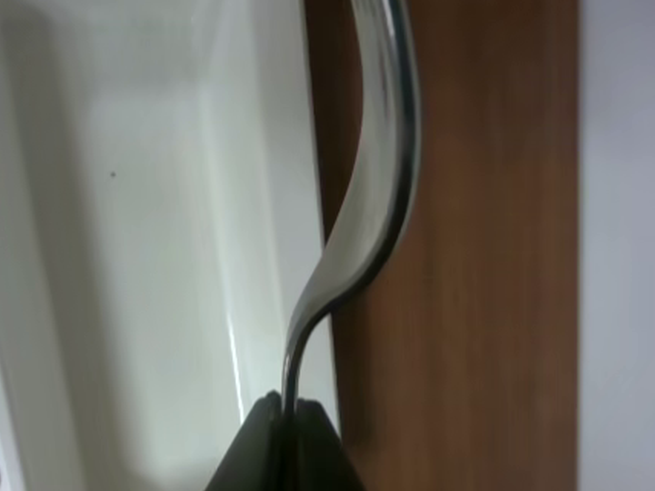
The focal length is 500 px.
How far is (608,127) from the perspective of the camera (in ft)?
0.953

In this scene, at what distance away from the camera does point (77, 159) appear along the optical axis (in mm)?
194

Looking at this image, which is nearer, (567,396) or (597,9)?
(597,9)

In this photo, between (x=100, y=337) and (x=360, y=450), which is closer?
(x=100, y=337)

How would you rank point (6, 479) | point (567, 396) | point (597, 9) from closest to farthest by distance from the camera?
point (6, 479)
point (597, 9)
point (567, 396)

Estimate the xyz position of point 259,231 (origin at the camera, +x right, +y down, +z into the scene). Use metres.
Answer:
(-0.027, -0.005, 0.193)

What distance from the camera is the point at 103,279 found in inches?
8.07

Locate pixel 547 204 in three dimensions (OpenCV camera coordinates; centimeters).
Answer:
(13.0, -2.5, 30.6)

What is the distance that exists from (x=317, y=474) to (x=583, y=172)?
293 mm

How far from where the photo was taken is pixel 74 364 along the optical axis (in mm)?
204

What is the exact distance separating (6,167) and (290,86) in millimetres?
113

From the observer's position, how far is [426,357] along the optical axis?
0.283 metres

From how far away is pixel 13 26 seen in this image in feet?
0.562

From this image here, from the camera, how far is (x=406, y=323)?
0.902 ft

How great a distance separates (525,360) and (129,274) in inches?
9.40

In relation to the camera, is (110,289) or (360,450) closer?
(110,289)

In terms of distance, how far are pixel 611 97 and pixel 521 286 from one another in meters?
0.116

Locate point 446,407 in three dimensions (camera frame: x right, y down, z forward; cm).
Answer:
(6.8, 9.3, 29.3)

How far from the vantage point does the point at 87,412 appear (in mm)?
208

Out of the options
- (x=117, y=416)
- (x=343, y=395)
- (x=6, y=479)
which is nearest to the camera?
(x=6, y=479)

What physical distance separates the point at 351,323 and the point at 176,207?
0.353ft

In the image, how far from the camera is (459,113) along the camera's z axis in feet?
0.898

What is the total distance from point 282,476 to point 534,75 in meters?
0.283
